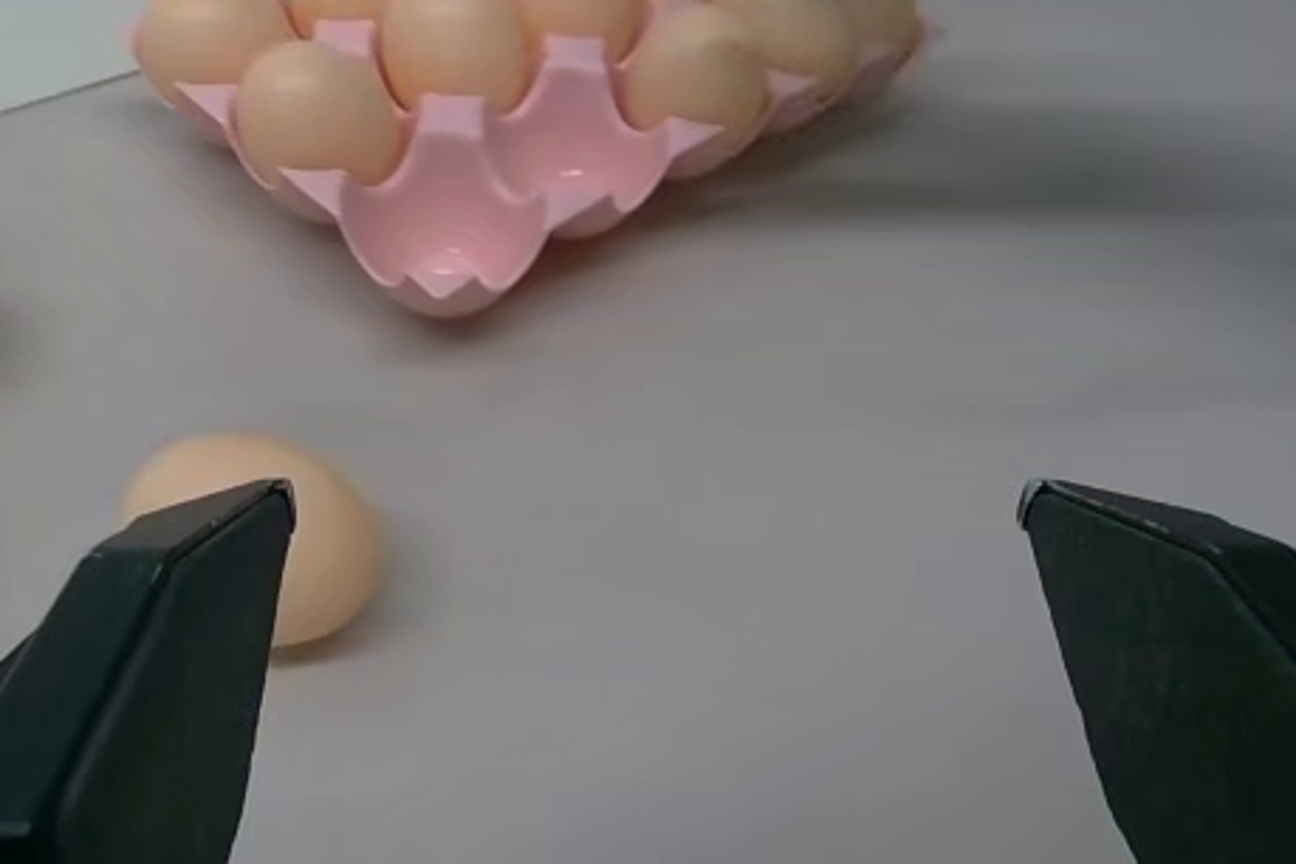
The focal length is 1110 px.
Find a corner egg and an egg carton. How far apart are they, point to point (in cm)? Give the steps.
Corner egg: pixel (450, 32), depth: about 28.8 cm
Egg carton: pixel (487, 187), depth: about 28.5 cm
Difference in the image plane: about 4.3 cm
Depth difference = 28.8 - 28.5 = 0.3 cm
Straight-line distance = sqrt(difference in the image plane^2 + depth difference^2) = sqrt(4.3^2 + 0.3^2) = 4.3 cm
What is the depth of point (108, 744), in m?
0.06
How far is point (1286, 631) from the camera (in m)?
0.07
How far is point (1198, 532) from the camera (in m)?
0.08
